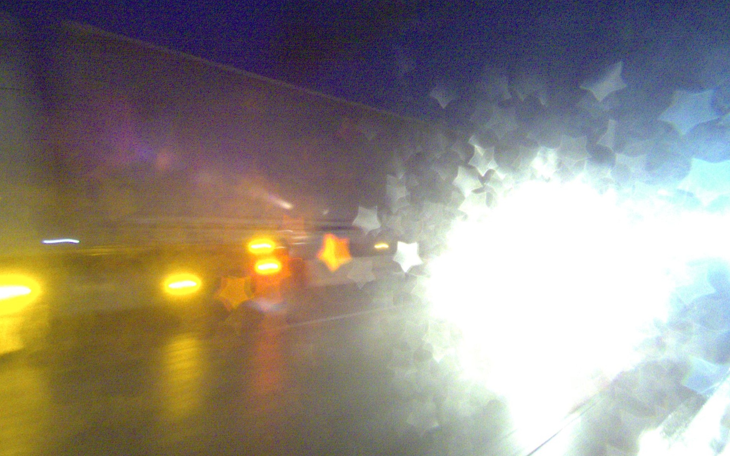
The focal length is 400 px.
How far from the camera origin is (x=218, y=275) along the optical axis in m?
6.29

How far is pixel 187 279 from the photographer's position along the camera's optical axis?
604cm

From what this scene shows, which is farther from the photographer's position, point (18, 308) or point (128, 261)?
point (128, 261)

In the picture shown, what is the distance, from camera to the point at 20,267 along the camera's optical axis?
4.77 metres

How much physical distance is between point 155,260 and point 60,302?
47.0 inches

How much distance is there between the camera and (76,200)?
515cm

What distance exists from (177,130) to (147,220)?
4.45 feet

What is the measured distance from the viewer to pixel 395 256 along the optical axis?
29.6 ft

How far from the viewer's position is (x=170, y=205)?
585 centimetres

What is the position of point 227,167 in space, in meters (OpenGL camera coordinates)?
(-2.23, 0.94, -6.39)

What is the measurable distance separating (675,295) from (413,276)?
565 cm

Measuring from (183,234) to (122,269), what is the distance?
92 cm

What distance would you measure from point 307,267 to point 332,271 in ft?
2.01

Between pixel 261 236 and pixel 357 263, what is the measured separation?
2260 mm

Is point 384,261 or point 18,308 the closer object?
point 18,308

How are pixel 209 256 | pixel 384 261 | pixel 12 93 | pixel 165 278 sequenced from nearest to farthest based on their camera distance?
1. pixel 12 93
2. pixel 165 278
3. pixel 209 256
4. pixel 384 261

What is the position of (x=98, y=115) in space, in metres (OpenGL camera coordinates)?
(-3.57, 1.45, -5.26)

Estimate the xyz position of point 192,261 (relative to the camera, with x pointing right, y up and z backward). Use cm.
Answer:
(-265, -49, -609)

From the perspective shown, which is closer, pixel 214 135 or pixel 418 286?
pixel 214 135

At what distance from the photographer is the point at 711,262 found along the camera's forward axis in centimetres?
1657

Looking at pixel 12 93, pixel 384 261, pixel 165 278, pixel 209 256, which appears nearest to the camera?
pixel 12 93

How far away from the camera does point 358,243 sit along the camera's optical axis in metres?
8.24

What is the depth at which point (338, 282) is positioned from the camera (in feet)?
26.2
